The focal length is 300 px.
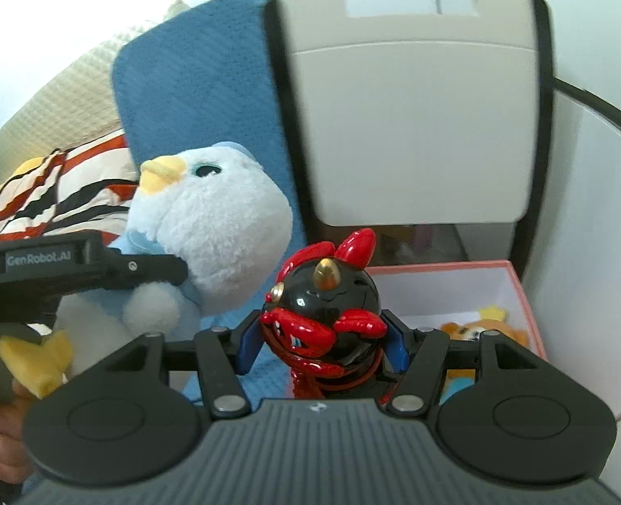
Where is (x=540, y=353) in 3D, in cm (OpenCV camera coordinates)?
(27.5, 12.5, 26.9)

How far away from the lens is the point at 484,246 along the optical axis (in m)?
0.807

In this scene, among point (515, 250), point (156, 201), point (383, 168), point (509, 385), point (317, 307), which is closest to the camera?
point (509, 385)

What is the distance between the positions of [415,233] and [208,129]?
0.841 m

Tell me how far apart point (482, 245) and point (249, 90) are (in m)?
0.810

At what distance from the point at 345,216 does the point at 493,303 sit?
0.297m

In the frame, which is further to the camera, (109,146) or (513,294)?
(109,146)

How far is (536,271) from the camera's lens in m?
0.486

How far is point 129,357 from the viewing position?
0.240 ft

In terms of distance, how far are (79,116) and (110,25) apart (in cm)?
40.8

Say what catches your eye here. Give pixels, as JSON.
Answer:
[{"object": "small orange plush", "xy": [480, 326]}]

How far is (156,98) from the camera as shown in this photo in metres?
0.414

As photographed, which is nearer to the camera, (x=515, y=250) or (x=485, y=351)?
(x=485, y=351)

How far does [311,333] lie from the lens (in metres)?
0.108

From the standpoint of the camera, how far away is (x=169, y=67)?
375 millimetres

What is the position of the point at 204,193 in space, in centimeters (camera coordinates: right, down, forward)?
(-6.6, -3.6, 17.5)

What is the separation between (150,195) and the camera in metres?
0.172

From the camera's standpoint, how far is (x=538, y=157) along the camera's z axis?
0.973 ft
